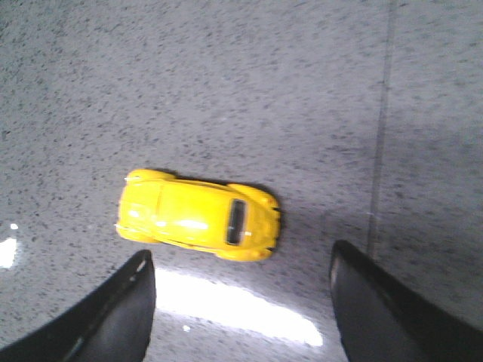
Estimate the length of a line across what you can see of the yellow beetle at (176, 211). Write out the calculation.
Physical size ~ 10.3 cm
Endpoints: (119, 202), (278, 229)
Size in pixels = sqrt((278 - 119)**2 + (229 - 202)**2) = 161 px
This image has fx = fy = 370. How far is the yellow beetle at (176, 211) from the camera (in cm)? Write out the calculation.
Distance = focal length * physical size / size in pixels = 370 * 10.3 / 161 = 23.7 cm
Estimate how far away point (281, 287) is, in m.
0.233
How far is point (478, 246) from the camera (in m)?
0.214
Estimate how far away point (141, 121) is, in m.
0.276
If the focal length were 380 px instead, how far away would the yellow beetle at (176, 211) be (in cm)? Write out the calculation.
Distance = focal length * physical size / size in pixels = 380 * 10.3 / 161 = 24.3 cm
